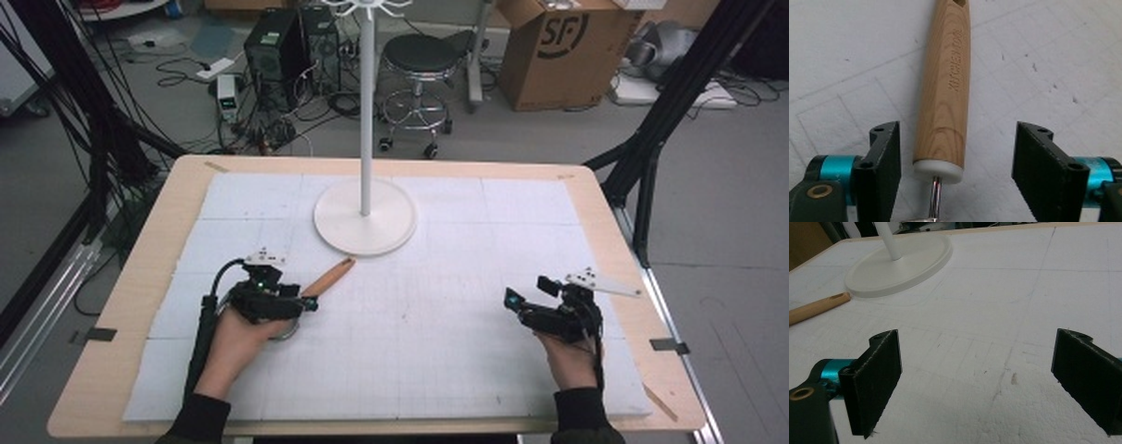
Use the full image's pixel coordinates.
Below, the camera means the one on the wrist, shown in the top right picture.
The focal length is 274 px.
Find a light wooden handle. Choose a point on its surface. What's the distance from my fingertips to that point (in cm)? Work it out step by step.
Where the fingertips would meet: at (956, 146), depth ≈ 11.2 cm
Light wooden handle: at (948, 87), depth ≈ 11.7 cm
Forward = object depth − fingertip depth = 11.7 − 11.2 = 0.5 cm
Right of the fingertips ≈ -0.3 cm
Down from the fingertips ≈ -2.5 cm
Straight-line distance = √(forward² + right² + down²) = √(0.5² + (-0.3)² + (-2.5)²) = 2.6 cm
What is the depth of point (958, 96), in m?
0.118
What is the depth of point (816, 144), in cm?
11.0
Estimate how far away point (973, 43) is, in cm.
15.8
